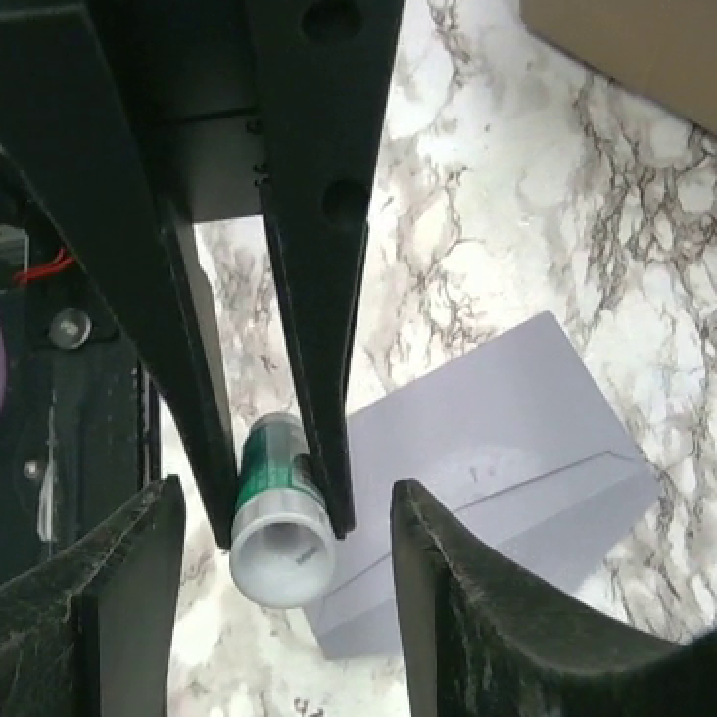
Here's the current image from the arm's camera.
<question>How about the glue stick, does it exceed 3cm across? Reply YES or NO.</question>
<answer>NO.</answer>
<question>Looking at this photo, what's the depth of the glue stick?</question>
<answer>Estimated at 14.2cm.</answer>
